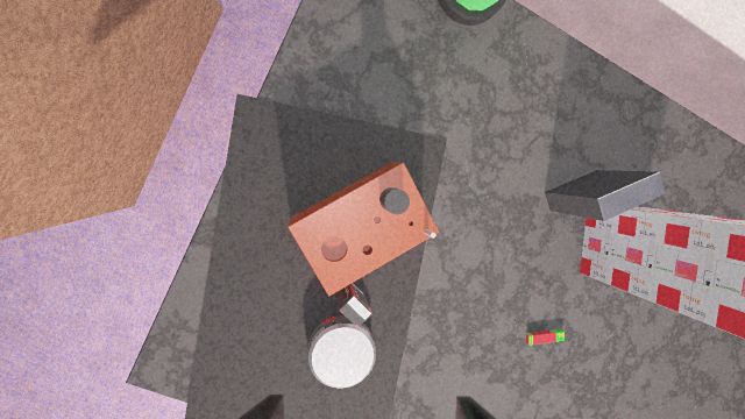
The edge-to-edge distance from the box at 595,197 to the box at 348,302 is 28.4 centimetres.
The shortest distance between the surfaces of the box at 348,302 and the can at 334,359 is 1.2 centimetres.
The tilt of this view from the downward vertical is 11 deg.
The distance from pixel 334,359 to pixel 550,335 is 31.1 centimetres.
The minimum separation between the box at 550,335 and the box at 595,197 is 17.5 centimetres.
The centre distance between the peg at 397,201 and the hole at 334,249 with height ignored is 8.4 centimetres.
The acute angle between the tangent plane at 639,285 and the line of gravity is 0 deg.
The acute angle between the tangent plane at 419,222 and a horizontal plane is 1 deg.
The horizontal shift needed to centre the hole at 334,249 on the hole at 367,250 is 3.7 centimetres.
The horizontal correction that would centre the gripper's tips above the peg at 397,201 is 8.3 centimetres.
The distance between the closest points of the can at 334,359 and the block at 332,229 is 5.0 centimetres.
